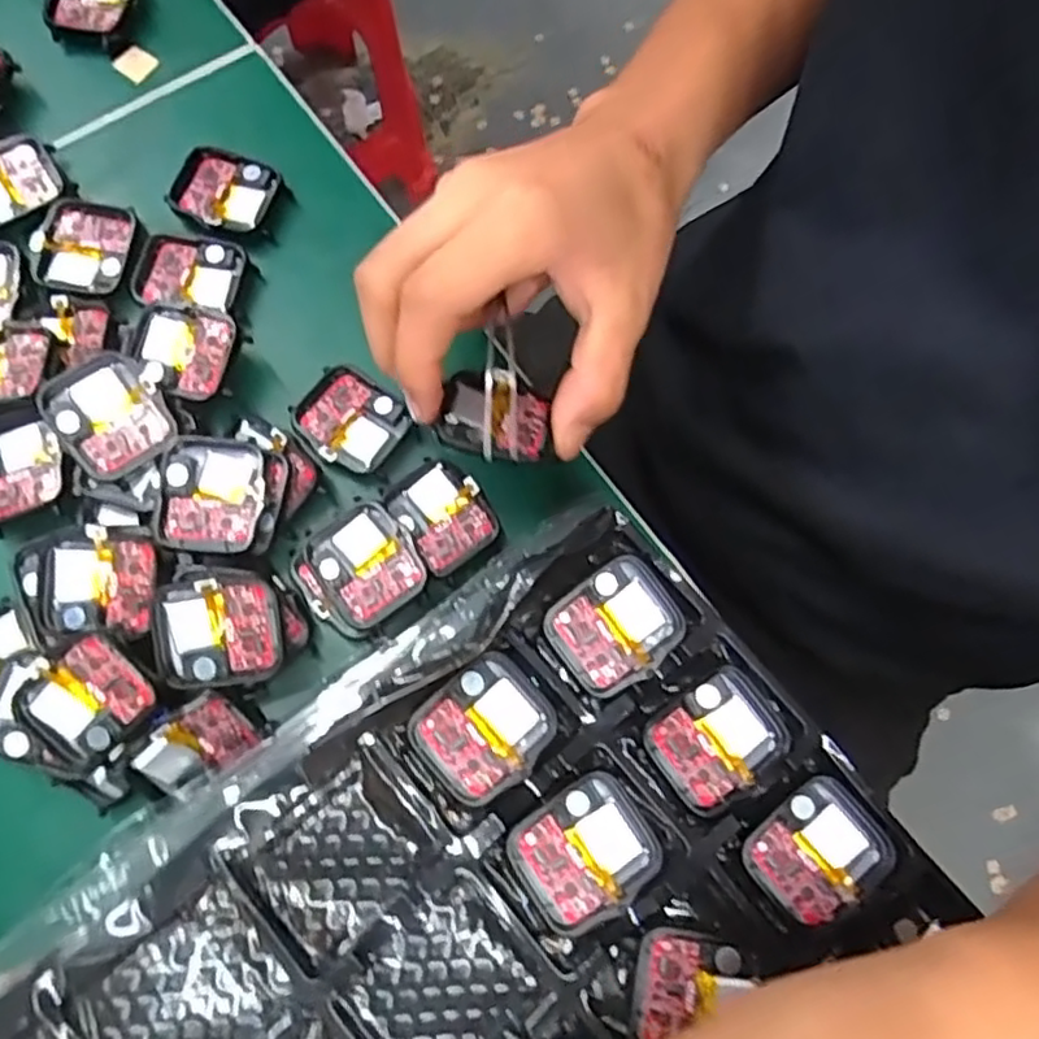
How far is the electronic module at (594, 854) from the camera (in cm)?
24.2
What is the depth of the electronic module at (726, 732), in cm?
25.4
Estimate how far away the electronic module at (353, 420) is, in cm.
31.5
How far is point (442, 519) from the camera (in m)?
0.30
